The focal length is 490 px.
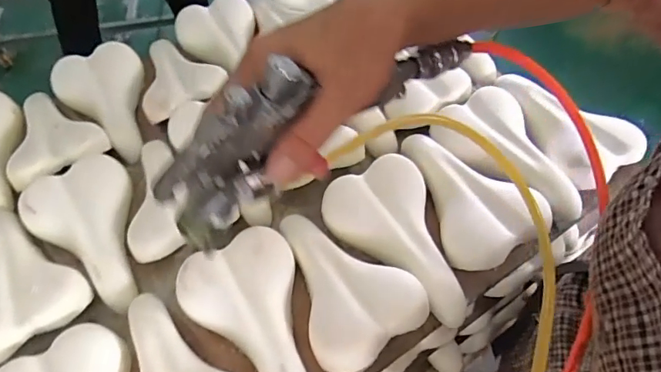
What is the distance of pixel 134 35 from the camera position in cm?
186.6

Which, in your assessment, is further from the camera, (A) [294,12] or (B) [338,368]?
(A) [294,12]

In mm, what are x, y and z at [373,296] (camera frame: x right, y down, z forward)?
(54, 140, 616)

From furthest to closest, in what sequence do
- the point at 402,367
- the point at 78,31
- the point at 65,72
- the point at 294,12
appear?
the point at 78,31 > the point at 294,12 > the point at 65,72 > the point at 402,367

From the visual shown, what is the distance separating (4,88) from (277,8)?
155.5 centimetres

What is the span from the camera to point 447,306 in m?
0.662

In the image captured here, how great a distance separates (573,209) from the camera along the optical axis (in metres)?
0.726

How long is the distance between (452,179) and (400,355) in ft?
0.877

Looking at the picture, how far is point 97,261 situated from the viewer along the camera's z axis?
0.684 m

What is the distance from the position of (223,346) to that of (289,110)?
1.627ft

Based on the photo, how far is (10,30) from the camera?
177.8 centimetres

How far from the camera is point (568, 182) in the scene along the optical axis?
2.366 feet

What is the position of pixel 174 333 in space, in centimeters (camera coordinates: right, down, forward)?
(-19.8, 18.7, 62.1)

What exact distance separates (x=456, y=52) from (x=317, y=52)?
131 mm

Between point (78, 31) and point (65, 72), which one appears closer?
point (65, 72)

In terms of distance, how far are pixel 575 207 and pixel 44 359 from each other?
2.453 feet

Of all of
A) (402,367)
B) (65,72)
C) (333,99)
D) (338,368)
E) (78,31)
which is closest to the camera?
(333,99)

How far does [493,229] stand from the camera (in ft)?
2.246

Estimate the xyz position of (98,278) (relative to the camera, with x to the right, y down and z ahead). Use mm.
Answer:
(-324, 129, 682)

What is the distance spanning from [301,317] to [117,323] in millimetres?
260

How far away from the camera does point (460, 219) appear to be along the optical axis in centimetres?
71.8

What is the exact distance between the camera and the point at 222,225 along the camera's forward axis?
0.953ft

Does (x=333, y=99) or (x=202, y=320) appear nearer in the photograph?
(x=333, y=99)
